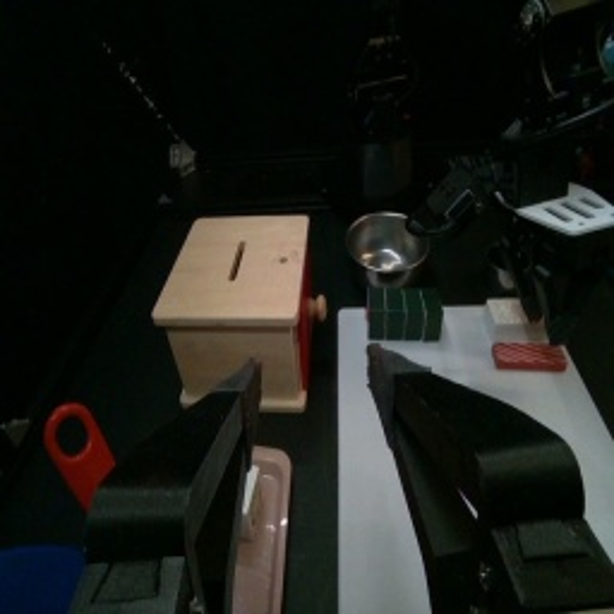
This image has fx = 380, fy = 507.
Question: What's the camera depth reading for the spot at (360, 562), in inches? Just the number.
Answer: 13.1

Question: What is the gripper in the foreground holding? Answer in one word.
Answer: Nothing

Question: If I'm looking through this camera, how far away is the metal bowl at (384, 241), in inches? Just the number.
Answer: 24.7

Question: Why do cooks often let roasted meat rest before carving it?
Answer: Resting helps the meat keep more of its juices when it is cut.

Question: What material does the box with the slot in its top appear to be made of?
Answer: It appears to be made of light-coloured wood.

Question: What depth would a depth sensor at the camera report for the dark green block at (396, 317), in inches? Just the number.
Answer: 18.9

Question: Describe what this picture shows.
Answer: An open black gripper reaches over a dark surface with a slotted box, a shiny bowl, a pale board carrying a few small blocks, and a pinkish tray, while another robot arm holding a white slotted tool is at the right.

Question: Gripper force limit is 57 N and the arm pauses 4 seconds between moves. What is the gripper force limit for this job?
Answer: 57 N

